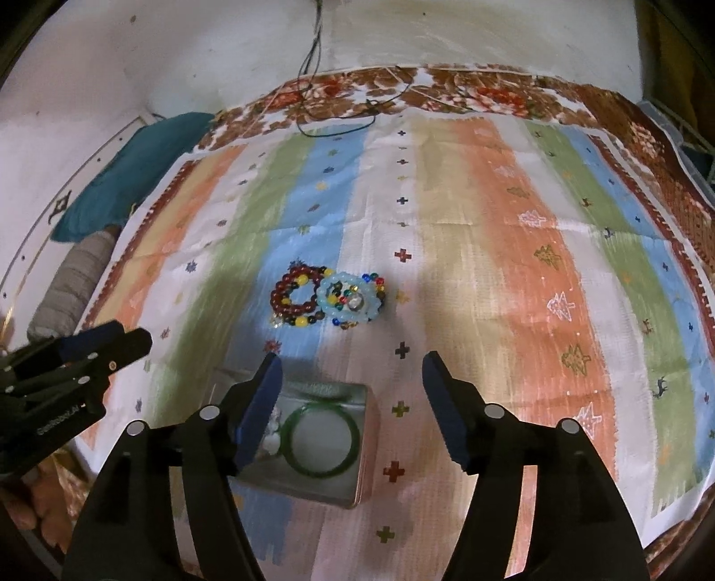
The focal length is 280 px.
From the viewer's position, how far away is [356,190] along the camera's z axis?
41.3 cm

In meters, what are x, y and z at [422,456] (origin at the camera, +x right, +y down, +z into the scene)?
(0.055, 0.136, 0.194)

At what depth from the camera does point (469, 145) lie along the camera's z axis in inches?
17.52

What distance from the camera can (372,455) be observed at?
0.633 feet

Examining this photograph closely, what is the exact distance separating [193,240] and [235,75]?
0.769 m

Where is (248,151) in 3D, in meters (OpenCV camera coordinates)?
(-0.279, -0.364, 0.603)

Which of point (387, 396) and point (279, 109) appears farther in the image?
point (279, 109)

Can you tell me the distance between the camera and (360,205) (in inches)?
15.24

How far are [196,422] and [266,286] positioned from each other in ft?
0.934

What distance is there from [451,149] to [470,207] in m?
0.179

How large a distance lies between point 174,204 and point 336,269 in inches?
20.56

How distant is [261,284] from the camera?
1.121ft

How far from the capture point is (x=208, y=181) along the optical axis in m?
0.567

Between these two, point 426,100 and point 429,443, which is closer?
point 429,443

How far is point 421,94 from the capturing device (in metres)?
0.593

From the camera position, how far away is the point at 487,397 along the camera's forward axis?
0.698 feet

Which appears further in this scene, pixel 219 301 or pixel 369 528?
pixel 219 301

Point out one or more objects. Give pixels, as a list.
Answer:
- small metal tin [358, 452]
- green bangle [323, 444]
